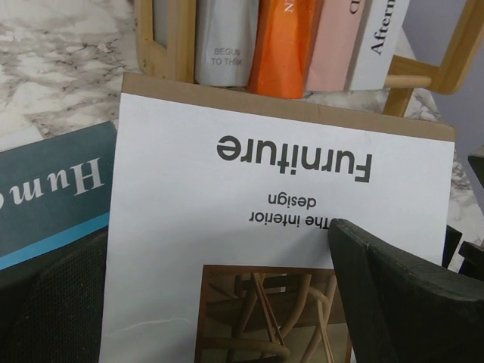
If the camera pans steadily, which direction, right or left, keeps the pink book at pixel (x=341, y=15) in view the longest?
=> right
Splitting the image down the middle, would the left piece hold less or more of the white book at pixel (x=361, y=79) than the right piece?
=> less
